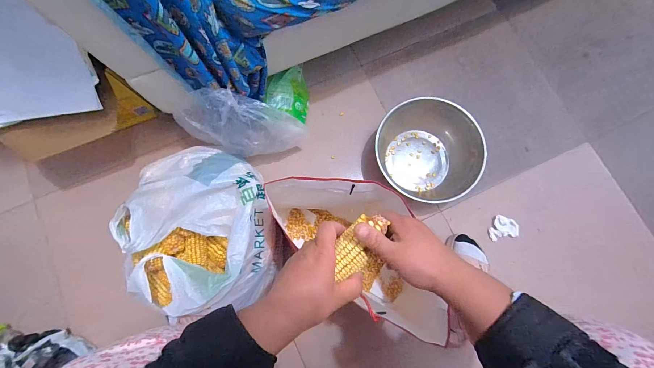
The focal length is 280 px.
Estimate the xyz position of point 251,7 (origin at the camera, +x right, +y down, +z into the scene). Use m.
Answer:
(-0.125, -0.292, 0.462)

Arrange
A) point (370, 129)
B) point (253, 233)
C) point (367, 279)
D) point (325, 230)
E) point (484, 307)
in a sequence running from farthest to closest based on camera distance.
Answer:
point (370, 129)
point (367, 279)
point (253, 233)
point (325, 230)
point (484, 307)

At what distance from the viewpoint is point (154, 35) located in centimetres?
46.5

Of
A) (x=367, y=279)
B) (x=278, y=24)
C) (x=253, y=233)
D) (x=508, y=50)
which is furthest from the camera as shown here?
(x=508, y=50)

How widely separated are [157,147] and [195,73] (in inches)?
14.24

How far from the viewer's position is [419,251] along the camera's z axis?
301mm

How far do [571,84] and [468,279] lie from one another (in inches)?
39.25

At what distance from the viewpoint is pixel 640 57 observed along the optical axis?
910 mm

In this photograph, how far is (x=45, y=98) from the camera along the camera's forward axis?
57.1 cm

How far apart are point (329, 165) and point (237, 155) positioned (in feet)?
0.85

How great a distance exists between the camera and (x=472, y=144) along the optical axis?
711 millimetres

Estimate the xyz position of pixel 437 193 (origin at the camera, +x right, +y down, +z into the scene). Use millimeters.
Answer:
(312, 28, 791)

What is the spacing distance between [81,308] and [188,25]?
0.77 metres

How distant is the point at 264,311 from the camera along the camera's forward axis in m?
0.28

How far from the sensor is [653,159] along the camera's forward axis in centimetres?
90.7

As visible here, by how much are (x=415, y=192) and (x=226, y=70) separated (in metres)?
0.57

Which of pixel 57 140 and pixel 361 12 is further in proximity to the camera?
pixel 361 12

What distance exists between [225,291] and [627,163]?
1.34m

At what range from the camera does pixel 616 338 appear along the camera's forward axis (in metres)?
0.29

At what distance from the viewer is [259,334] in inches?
10.30

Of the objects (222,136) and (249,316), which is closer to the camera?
(249,316)

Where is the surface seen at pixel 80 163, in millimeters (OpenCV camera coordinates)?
(-685, -56, 777)
